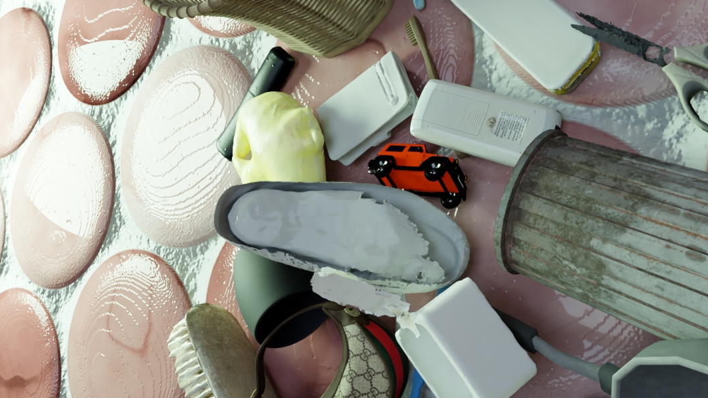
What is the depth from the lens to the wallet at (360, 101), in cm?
64.9
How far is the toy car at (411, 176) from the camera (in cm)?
59.0
